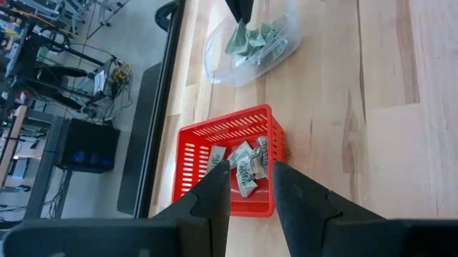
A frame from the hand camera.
**Is the fingertip distance to the slotted red plastic basket at pixel (250, 123) shorter than 39 centimetres?**
yes

